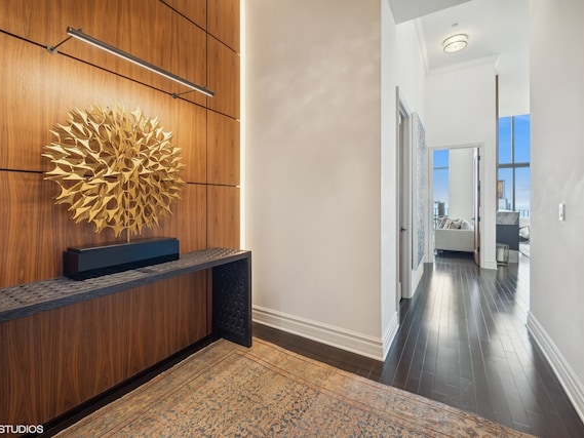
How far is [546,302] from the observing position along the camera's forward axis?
7.93 ft

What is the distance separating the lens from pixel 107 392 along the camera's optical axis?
1.85 m

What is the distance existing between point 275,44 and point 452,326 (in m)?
3.37

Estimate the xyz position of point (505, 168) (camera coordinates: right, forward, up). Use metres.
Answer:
(7.07, 9.40, 1.67)

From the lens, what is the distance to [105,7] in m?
1.81

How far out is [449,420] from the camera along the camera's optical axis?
1635mm

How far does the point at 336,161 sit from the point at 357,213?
19.8 inches

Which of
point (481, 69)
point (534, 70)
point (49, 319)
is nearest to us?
point (49, 319)

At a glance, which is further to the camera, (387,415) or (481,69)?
(481,69)

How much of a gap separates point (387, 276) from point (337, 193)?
0.87 metres

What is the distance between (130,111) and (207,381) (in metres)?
1.99

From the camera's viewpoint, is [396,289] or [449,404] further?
[396,289]

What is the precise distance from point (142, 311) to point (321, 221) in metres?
1.63

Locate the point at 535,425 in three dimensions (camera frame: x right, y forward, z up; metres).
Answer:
(1.38, 1.61, -1.17)

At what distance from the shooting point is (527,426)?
160 cm

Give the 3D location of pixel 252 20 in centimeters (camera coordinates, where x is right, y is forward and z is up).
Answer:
(-42, 298, 213)

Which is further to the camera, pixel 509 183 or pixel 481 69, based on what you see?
pixel 509 183

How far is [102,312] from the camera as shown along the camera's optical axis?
1.84 meters

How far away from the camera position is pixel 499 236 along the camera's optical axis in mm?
6215

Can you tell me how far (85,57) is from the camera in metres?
1.72

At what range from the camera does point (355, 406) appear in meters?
1.74

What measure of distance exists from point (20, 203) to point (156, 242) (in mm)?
731

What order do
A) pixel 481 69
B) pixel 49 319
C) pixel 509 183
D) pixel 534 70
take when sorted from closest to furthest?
pixel 49 319
pixel 534 70
pixel 481 69
pixel 509 183
